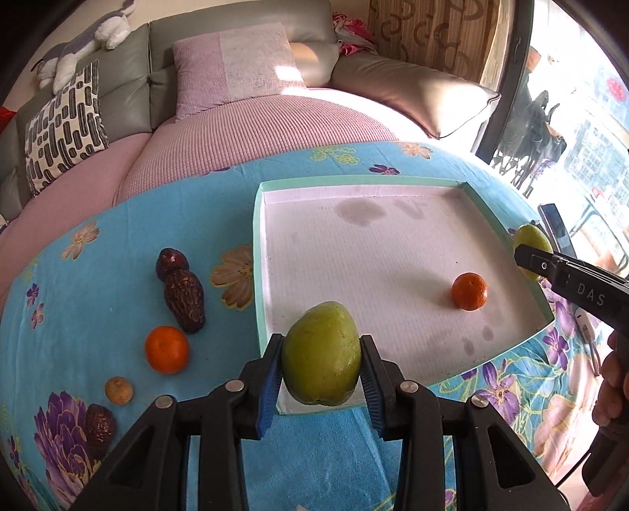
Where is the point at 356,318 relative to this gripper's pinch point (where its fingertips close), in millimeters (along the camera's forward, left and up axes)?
(65, -32, 1)

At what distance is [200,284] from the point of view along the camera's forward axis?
0.198 metres

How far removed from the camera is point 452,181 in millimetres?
287

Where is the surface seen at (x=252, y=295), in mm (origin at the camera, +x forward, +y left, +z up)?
(208, 59, -16)

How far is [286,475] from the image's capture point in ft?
0.407

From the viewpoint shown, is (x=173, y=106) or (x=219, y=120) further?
(x=173, y=106)

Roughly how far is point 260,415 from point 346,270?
16.7cm

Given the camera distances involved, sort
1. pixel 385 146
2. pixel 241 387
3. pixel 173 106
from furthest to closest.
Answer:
1. pixel 173 106
2. pixel 385 146
3. pixel 241 387

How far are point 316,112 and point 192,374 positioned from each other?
1.789 ft

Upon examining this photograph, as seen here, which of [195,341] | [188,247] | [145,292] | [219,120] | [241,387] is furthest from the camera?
[219,120]

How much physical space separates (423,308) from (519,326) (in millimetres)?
129

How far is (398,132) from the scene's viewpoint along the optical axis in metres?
0.468

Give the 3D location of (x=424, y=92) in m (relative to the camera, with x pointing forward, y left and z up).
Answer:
(0.455, -0.282, 0.493)

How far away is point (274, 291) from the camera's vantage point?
0.206 metres

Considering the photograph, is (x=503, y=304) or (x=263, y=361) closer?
(x=263, y=361)

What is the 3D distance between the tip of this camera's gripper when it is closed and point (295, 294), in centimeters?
8.0

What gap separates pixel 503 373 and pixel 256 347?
0.746ft

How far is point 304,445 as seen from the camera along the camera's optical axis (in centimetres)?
13.9

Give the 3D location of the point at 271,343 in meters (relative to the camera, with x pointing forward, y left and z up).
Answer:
(0.108, 0.022, -0.031)

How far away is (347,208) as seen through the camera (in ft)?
0.887

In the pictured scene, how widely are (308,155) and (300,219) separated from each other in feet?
0.518

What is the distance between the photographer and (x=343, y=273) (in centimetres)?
22.0

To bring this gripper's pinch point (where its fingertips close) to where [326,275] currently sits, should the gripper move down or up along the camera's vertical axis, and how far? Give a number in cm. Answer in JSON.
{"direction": "up", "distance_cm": 3.6}

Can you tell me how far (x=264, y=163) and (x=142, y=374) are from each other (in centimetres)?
31.6

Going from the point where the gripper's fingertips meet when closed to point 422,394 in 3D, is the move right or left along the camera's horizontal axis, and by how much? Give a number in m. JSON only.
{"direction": "right", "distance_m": 0.037}

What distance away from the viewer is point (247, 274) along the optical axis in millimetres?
221

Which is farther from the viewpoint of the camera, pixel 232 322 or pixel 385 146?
pixel 385 146
